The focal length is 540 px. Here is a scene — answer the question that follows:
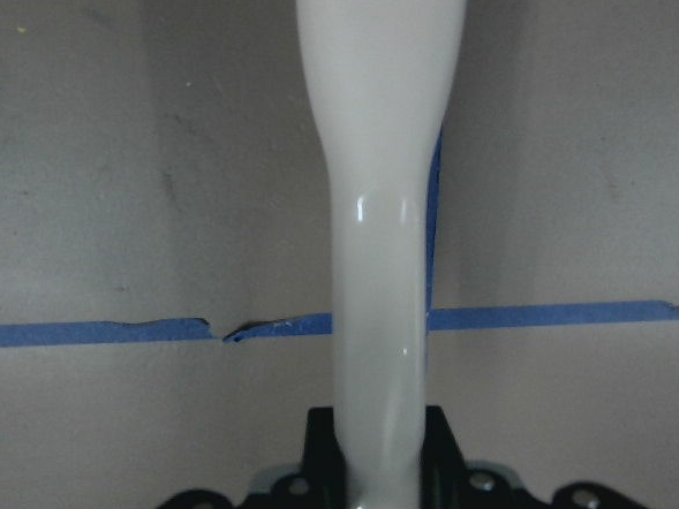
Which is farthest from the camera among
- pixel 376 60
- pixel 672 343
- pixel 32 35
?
pixel 672 343

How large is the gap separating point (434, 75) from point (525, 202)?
8.9cm

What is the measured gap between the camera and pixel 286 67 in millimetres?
179

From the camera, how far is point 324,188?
196 mm

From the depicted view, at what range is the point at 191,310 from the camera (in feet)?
0.692

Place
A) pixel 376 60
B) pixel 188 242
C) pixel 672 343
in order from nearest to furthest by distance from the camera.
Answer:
pixel 376 60 < pixel 188 242 < pixel 672 343

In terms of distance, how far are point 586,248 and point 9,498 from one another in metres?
0.273

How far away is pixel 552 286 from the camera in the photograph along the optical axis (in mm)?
219

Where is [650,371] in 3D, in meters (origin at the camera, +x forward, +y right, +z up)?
(0.240, 0.139, -0.052)

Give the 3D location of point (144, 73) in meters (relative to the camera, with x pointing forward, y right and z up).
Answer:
(0.176, -0.065, 0.060)

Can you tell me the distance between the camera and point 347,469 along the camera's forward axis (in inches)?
5.48

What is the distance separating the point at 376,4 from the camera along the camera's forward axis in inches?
4.91

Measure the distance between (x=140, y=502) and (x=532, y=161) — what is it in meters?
0.227

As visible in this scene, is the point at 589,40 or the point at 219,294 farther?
the point at 219,294

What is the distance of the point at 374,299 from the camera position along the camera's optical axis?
0.136 metres

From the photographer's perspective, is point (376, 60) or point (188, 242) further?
point (188, 242)

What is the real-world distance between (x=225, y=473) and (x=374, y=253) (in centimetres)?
16.0

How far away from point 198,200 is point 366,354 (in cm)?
9.3

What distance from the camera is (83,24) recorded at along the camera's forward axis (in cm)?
16.9

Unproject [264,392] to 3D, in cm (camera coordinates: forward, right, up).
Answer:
(22.9, -3.2, -5.9)

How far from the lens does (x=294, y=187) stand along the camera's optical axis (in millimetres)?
195

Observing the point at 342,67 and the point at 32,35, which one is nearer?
the point at 342,67

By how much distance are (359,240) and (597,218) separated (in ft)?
0.393
